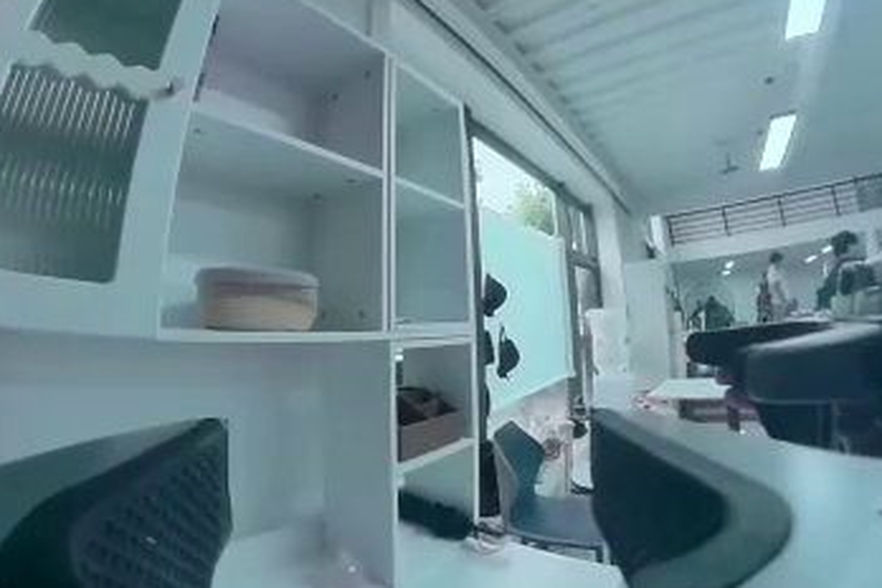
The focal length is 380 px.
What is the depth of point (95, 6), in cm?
37.6
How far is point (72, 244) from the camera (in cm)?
34.7
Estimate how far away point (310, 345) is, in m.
0.941
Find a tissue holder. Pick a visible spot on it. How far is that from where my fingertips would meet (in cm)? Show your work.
Where the fingertips would meet: at (445, 419), depth ≈ 11.0 cm
Tissue holder: at (257, 300), depth ≈ 56.2 cm
Ahead = object depth − fingertip depth = 56.2 − 11.0 = 45.2 cm
Right of the fingertips ≈ -26.0 cm
Down from the fingertips ≈ 3.3 cm
Total distance = √(ahead² + right² + down²) = √(45.2² + (-26.0)² + 3.3²) = 52.2 cm
